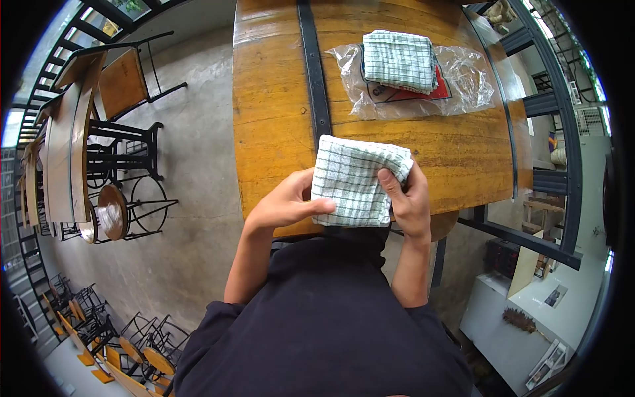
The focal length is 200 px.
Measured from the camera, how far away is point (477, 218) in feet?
2.403

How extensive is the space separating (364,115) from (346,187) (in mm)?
163

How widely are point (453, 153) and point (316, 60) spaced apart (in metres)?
0.346

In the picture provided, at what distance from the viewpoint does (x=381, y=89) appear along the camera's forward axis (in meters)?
0.328

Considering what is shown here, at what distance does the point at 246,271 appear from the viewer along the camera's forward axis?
329 millimetres

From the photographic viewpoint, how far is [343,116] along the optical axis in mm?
345

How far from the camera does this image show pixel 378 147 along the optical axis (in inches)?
8.62

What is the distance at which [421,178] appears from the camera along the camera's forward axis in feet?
0.759

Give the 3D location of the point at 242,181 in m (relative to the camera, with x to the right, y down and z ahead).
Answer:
(-0.123, -0.034, 0.355)

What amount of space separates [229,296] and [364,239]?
44.1 cm

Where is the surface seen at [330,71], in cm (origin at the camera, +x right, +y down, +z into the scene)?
(4.0, -24.8, 33.5)

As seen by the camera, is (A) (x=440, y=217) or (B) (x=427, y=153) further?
(A) (x=440, y=217)

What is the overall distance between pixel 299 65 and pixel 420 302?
1.727 ft

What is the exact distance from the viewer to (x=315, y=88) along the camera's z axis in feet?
1.083

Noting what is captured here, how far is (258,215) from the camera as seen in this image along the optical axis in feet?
0.905

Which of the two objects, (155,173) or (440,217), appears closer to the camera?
(440,217)

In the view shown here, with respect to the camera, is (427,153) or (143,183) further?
(143,183)

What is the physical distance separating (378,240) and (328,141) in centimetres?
43.8

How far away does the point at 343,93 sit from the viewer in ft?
1.114

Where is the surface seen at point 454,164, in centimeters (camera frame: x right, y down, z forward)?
(31.5, -7.8, 35.6)

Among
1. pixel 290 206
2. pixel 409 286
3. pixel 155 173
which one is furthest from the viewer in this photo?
pixel 155 173

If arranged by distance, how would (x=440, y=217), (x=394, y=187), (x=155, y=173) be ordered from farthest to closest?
(x=155, y=173), (x=440, y=217), (x=394, y=187)

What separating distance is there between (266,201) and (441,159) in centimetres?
35.3
